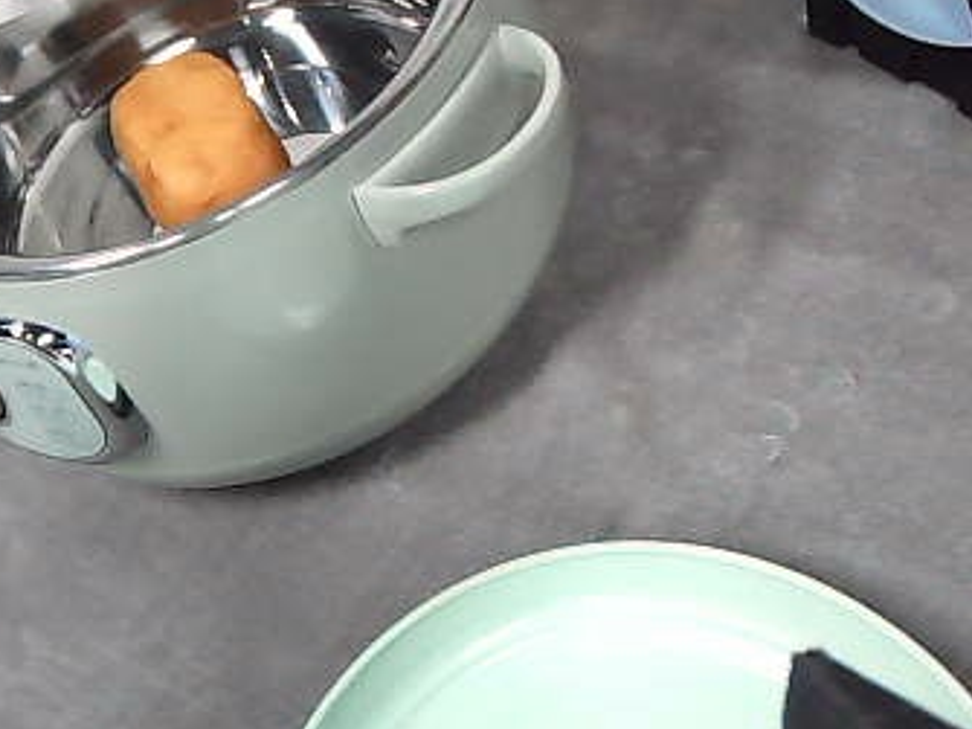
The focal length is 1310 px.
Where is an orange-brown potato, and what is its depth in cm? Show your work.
Position in the image: (198, 146)
Opposite edges: (129, 164), (251, 103)
Size in pixels = √((251 - 129)² + (164 - 103)²) = 136 px
Real size ≈ 4.7 cm
Depth = focal length · real size / size in pixels = 1310 · 4.7 / 136 = 45.3 cm
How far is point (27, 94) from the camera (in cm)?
51.8
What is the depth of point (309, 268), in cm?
37.4
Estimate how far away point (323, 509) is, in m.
0.456
